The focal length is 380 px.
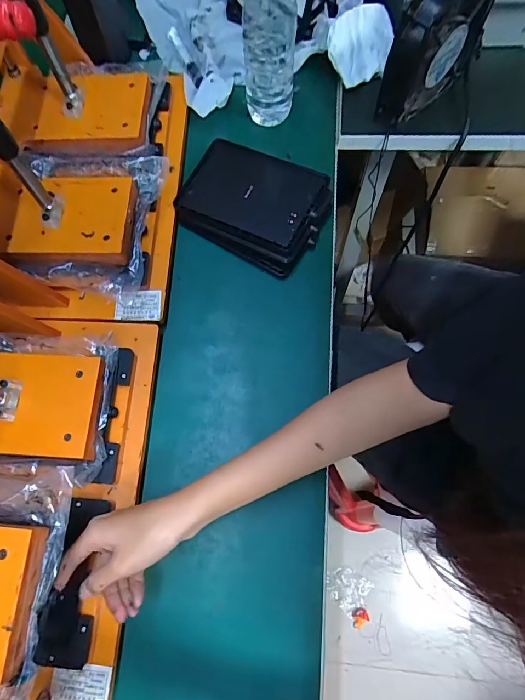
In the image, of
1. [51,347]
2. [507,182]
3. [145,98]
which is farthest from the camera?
[507,182]

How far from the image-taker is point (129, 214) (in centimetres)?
45.6

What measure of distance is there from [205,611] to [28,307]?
0.390 metres

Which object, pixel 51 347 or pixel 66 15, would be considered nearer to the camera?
pixel 51 347

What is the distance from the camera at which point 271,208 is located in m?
0.481

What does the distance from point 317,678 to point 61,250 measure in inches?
19.76

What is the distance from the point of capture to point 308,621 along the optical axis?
0.338 m

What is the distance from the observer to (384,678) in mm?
900

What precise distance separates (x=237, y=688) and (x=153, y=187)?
0.540 metres

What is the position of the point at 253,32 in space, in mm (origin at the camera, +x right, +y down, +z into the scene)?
(-15, -353, 476)

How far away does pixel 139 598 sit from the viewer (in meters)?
0.303

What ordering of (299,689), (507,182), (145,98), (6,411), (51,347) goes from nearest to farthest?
(299,689)
(6,411)
(51,347)
(145,98)
(507,182)

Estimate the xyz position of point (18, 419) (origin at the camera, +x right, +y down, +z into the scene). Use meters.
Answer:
(-0.242, 0.070, 0.353)

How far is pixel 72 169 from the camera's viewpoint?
483 millimetres

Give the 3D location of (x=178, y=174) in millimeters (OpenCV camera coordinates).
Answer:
(-114, -223, 520)

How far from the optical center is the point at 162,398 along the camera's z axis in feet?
1.376

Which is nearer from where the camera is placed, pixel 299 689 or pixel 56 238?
pixel 299 689

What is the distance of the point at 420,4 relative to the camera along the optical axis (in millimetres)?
441

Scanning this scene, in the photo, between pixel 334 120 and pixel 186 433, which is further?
pixel 334 120

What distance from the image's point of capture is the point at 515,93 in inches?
23.64

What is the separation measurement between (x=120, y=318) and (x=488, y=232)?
1.135 meters

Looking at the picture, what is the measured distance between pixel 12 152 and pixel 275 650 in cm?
52.8

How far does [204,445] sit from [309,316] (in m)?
0.198
